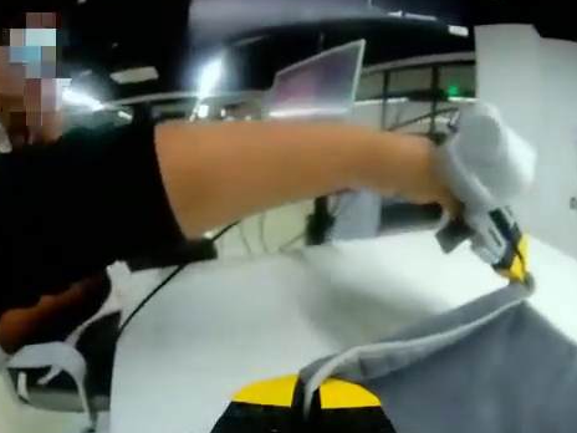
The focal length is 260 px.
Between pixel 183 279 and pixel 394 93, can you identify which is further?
pixel 394 93

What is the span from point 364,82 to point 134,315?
444.8 centimetres

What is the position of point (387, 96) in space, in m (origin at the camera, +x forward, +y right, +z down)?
(3.470, 1.431, -1.844)

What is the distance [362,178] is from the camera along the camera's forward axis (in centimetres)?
23.0

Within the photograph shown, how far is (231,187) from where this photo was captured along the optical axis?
0.677 feet

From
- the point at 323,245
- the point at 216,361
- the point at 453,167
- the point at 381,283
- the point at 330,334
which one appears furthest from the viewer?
the point at 323,245

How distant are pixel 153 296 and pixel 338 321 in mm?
261

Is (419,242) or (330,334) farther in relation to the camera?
(419,242)

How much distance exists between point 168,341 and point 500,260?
377mm

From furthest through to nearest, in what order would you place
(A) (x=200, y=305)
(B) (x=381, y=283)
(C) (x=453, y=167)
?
1. (B) (x=381, y=283)
2. (A) (x=200, y=305)
3. (C) (x=453, y=167)

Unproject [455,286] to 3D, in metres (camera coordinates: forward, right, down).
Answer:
(0.360, 0.276, 0.106)

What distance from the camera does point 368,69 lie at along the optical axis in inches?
142.02

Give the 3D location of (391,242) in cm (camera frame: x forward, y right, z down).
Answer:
(56.2, 23.1, 5.3)

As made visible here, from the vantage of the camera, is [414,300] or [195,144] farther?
[414,300]

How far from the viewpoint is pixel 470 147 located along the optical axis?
0.16m

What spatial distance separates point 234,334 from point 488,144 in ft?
1.00

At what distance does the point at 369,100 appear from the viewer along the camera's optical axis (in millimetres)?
3792

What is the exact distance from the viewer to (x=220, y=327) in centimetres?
27.7

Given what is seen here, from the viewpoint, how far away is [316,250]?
50.8cm

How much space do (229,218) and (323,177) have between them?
89mm

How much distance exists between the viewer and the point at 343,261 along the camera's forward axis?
458 millimetres

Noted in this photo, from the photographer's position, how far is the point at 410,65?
9.778 ft

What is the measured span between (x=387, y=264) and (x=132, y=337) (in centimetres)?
42.1
